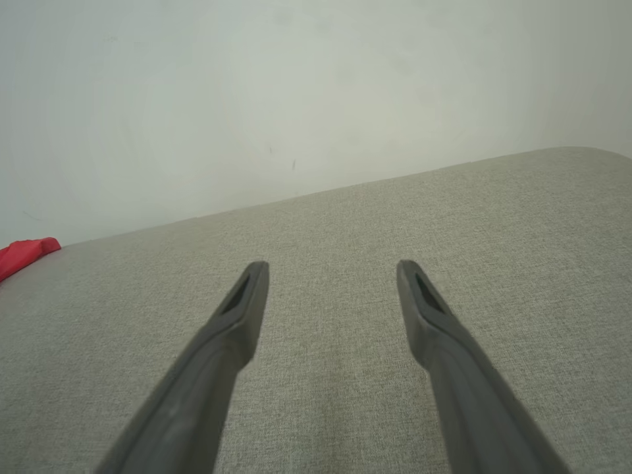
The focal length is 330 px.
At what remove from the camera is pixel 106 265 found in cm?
40.3

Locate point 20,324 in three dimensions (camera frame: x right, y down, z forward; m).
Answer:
(-0.296, 0.088, 0.337)

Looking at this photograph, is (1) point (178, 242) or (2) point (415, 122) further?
(2) point (415, 122)

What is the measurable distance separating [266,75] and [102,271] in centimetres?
36.9

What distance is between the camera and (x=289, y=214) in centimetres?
40.0

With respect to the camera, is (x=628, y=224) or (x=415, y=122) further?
(x=415, y=122)

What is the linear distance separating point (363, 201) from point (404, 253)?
0.12m

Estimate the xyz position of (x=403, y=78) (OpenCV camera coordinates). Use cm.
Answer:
(14.2, -25.7, 50.9)

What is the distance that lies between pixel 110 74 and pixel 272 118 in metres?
0.27

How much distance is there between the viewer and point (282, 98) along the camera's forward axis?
1.774 feet

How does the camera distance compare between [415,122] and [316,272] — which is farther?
[415,122]

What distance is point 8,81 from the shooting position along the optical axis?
56.4 centimetres

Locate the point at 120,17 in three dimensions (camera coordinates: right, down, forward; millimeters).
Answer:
(-298, -334, 499)

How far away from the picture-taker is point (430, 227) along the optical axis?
29.8 centimetres

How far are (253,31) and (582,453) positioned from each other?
23.20 inches

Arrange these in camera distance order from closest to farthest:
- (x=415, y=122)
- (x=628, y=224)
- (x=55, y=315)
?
(x=628, y=224)
(x=55, y=315)
(x=415, y=122)

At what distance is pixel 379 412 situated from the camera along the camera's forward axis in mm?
177

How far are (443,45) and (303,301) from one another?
0.46 metres

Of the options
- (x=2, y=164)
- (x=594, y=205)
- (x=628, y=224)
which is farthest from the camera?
(x=2, y=164)

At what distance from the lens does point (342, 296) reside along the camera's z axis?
9.87 inches

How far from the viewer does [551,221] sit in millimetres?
266

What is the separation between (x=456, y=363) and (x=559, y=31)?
0.62m

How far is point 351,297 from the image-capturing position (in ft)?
0.81
